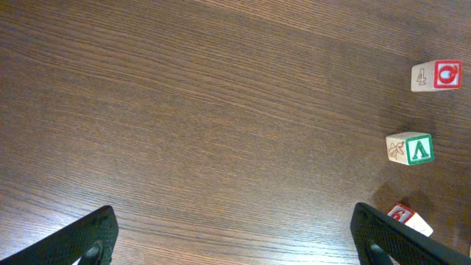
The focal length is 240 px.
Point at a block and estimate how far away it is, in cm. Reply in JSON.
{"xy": [437, 74], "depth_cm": 24.9}
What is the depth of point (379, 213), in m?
0.08
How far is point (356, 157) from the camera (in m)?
0.28
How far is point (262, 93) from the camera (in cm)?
27.1
